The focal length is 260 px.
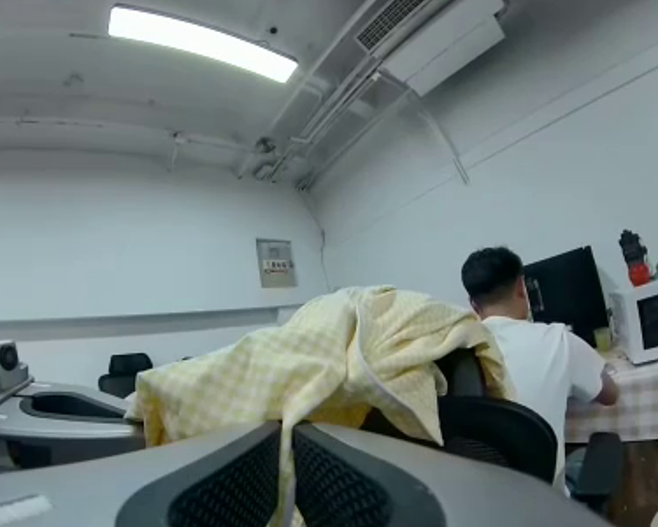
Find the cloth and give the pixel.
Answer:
[316,378]

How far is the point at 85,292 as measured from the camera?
1589 mm

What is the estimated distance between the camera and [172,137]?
6.662 feet

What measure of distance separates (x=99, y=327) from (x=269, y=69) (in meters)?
2.353

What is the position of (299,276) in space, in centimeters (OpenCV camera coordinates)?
(-33.6, 14.7, 301.1)

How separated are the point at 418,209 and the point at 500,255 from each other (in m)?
1.744

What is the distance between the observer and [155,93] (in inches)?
73.98

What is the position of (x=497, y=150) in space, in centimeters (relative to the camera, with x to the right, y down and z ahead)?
(130.7, -88.0, 187.9)

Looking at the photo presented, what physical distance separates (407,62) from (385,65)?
0.175 metres

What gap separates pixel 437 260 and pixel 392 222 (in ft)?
1.980

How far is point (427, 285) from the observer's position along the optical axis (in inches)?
90.56

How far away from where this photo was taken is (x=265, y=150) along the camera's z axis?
7.851 feet

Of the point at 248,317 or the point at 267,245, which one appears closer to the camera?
the point at 248,317

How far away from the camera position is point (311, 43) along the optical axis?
1.985m

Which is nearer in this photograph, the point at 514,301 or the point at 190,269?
the point at 514,301

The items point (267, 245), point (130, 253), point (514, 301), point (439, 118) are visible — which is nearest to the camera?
point (514, 301)

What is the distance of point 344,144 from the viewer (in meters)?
2.892

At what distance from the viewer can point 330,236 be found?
10.668 feet
